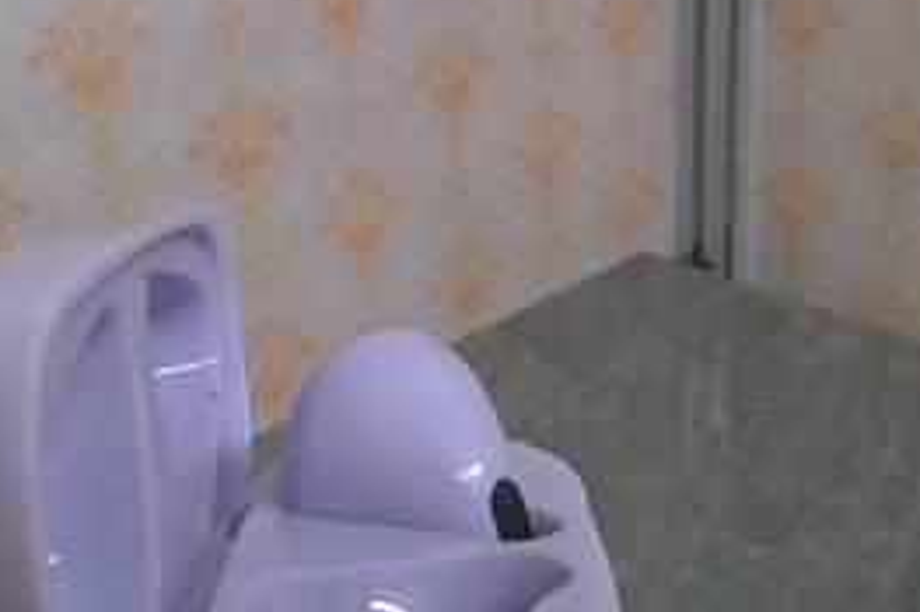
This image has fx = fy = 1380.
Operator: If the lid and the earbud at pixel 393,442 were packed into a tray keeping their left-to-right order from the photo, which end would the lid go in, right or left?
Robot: Left
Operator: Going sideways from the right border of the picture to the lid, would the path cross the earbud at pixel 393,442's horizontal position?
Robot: Yes
